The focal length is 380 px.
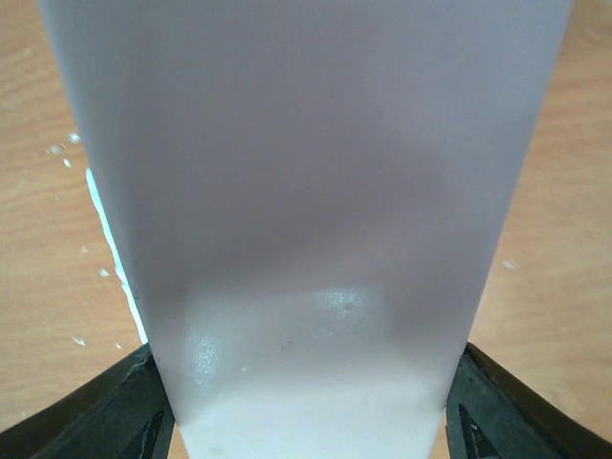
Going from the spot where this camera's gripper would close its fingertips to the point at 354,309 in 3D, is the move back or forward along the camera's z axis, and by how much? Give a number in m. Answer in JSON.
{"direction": "back", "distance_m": 0.021}

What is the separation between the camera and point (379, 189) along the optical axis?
0.062 meters

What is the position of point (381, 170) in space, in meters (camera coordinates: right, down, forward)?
(0.012, -0.009, 0.060)

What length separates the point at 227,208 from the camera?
63mm

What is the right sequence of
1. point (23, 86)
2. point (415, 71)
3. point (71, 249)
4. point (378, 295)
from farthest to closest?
1. point (71, 249)
2. point (23, 86)
3. point (378, 295)
4. point (415, 71)

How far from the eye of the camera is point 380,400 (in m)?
0.088

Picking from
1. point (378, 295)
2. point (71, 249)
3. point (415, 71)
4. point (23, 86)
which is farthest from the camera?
point (71, 249)

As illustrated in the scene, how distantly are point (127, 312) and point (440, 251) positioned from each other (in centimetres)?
23.1

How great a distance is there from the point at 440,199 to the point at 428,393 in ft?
0.162

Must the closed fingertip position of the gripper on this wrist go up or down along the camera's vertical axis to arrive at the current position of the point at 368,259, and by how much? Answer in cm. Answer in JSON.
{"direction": "up", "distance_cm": 2.7}

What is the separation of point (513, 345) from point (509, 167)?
0.166 meters

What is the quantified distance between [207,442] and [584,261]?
0.170 metres

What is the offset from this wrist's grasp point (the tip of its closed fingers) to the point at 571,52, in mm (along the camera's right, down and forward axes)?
(96, -97, 40)

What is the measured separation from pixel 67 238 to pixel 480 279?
0.241m

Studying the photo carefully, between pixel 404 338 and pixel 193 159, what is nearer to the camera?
pixel 193 159

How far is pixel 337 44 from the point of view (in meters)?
0.051

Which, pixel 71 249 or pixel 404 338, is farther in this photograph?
pixel 71 249

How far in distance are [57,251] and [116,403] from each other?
21.4 centimetres

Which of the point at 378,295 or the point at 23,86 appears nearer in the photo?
the point at 378,295

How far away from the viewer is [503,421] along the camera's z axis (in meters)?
0.063

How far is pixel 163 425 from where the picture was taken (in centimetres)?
8.4

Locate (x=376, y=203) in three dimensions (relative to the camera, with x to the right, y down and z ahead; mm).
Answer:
(12, -4, 63)

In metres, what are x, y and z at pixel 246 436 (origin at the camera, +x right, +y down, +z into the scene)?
(-0.015, 0.052, 0.093)

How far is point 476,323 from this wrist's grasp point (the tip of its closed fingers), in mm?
128

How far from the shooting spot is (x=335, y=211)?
0.210 feet

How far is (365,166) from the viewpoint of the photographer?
0.060 m

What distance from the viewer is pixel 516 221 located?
6.49 inches
